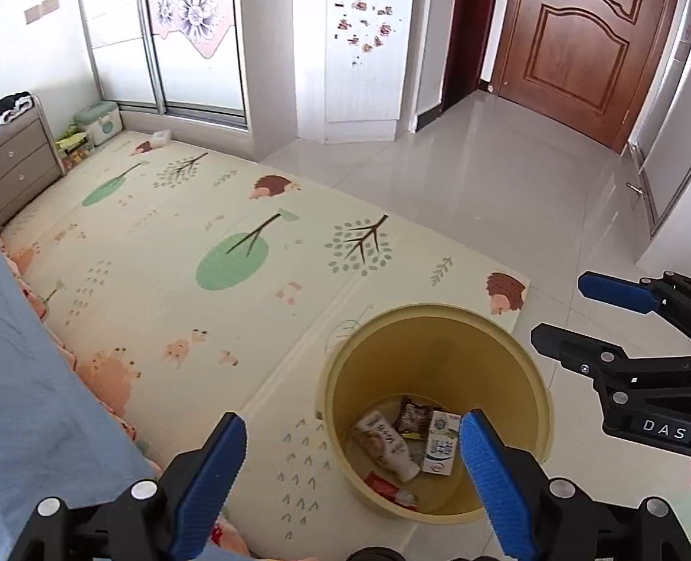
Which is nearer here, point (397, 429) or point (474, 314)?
point (474, 314)

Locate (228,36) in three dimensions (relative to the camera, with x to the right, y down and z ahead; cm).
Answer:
(-38.2, -81.4, 95.5)

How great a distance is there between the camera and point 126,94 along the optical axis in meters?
1.392

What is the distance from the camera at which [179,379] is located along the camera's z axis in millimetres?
677

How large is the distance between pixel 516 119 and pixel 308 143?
3.898 ft

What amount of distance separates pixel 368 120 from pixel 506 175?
55.9 cm

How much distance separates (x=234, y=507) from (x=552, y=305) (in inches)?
34.52

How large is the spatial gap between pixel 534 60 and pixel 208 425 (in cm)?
234.3

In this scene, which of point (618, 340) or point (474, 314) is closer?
point (474, 314)

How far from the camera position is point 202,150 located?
1302 millimetres

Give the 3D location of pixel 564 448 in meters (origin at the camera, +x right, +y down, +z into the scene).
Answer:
(0.466, 0.341, 0.607)

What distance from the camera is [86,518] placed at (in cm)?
5.8

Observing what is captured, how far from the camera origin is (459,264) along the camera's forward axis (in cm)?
91.3

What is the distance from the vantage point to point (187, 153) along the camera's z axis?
1.290 metres

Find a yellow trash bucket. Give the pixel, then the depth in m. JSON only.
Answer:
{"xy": [529, 397], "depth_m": 0.413}

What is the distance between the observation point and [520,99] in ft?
6.141

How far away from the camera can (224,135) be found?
4.044ft

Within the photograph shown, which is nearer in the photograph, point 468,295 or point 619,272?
point 468,295
